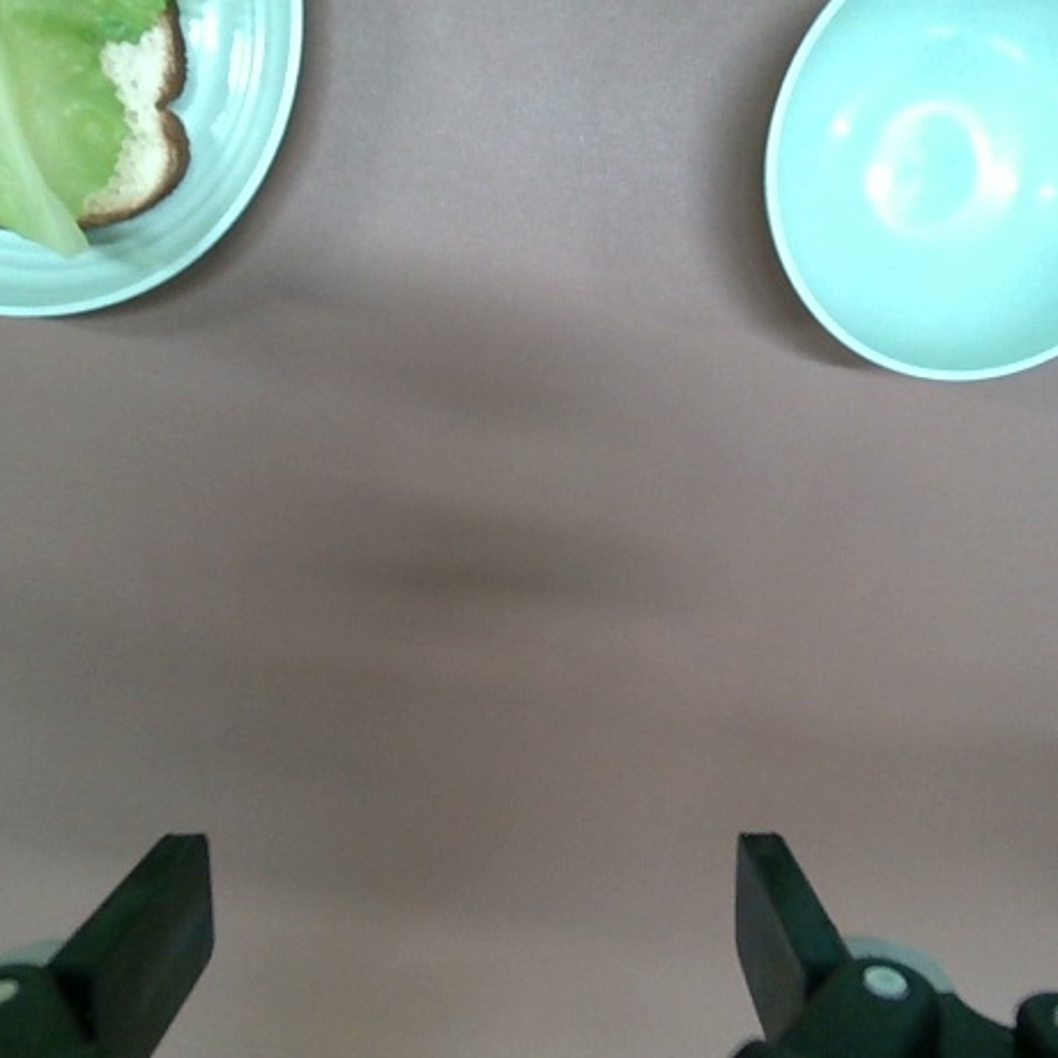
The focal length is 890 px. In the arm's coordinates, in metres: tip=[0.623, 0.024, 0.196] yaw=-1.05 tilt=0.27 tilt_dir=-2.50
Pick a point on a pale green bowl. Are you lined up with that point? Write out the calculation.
Pale green bowl: pixel (983, 162)
Spot straight below the gripper: (486, 494)
Offset right in the picture: about 0.177 m
Offset up in the picture: about 0.120 m
Picture right, in the arm's axes = (cos(yaw), sin(yaw)) = (cos(-1.05), sin(-1.05)) = (0.498, -0.867)
Picture up, in the arm's axes = (-sin(yaw), cos(yaw)) = (0.867, 0.498)
Move = offset right * picture right + offset up * picture up = 0.177 * (0.498, -0.867) + 0.120 * (0.867, 0.498) = (0.192, -0.094) m
Goal = tip + move = (0.623, 0.024) + (0.192, -0.094) = (0.815, -0.070) m
Length of the move = sqrt(0.192^2 + (-0.094)^2) = 0.214 m
Lined up (within 0.02 m)? 0.214 >= 0.02, so no
